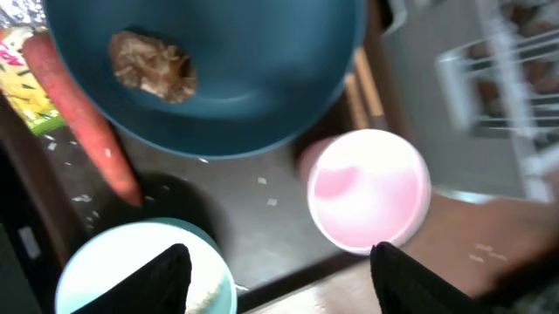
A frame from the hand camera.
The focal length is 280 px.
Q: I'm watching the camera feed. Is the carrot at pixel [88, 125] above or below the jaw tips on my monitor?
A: above
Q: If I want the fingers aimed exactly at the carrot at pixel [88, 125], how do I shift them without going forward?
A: 13.9 centimeters to the left and 0.4 centimeters up
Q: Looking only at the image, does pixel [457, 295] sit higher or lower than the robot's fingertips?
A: lower
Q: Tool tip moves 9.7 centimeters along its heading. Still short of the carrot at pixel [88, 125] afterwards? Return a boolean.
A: true
